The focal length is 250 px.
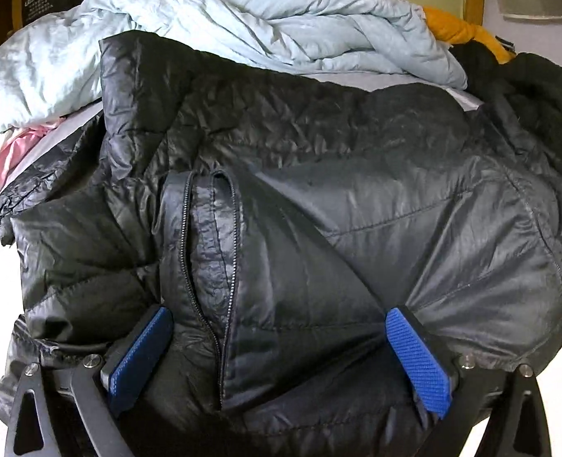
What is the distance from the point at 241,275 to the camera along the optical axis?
0.089m

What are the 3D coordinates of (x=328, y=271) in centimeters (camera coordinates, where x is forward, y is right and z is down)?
(9.8, 1.9, 1.7)

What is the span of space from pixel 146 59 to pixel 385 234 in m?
0.201

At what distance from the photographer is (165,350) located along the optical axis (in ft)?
0.294

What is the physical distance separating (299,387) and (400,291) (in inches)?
2.60

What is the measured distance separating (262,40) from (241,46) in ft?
0.152

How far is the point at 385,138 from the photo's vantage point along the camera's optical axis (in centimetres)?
21.9

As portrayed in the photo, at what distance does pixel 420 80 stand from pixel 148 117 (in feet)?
2.456

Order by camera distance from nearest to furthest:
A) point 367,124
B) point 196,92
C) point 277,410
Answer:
point 277,410 → point 196,92 → point 367,124

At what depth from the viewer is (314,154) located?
7.85 inches

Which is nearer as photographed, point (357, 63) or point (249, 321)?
point (249, 321)

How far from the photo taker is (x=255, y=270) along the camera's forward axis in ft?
0.294

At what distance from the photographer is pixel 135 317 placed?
0.338ft

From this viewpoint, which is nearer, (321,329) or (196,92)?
(321,329)

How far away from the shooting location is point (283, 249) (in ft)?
0.310

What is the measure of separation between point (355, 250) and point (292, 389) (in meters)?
0.066

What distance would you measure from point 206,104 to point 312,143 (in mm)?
95

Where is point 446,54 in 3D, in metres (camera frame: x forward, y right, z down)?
(0.528, 0.529, -0.554)

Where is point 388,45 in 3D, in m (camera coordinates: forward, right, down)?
(0.500, 0.291, -0.492)

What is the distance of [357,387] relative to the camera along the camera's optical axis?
0.085m

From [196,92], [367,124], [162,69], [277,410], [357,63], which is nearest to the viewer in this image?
[277,410]

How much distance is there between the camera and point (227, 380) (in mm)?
81
